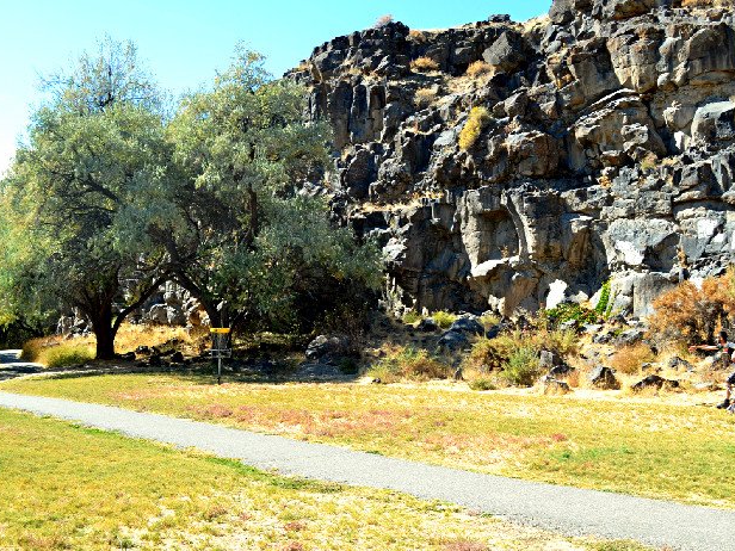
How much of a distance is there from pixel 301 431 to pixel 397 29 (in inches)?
1614

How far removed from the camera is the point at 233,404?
53.7ft

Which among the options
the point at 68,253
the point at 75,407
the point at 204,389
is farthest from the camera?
the point at 68,253

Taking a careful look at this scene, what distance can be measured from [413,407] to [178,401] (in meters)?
5.95

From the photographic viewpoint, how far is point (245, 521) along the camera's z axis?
24.4 ft

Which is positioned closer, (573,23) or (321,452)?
(321,452)

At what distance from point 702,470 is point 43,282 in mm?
23933

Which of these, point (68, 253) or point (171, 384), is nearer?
point (171, 384)

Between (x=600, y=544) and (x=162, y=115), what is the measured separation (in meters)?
31.2

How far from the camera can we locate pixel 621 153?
3215 cm

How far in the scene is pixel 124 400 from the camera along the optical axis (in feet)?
58.4

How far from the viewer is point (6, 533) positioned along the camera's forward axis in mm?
6596

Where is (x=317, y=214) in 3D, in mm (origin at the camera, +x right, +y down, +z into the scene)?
(-2122, -2634, 29833)

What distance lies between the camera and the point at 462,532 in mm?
7146

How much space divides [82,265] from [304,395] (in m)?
13.5

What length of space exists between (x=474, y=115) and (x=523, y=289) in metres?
9.73

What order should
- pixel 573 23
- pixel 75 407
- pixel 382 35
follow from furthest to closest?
pixel 382 35, pixel 573 23, pixel 75 407

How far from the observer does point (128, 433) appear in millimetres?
13001

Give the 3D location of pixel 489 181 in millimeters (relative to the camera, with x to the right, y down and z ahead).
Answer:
(6119, -4687, 34876)

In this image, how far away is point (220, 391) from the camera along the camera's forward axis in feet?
64.2

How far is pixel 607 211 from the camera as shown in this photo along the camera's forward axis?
31.0 metres

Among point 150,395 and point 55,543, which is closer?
point 55,543

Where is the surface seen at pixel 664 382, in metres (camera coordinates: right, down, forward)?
(7.42, 2.67, 17.48)
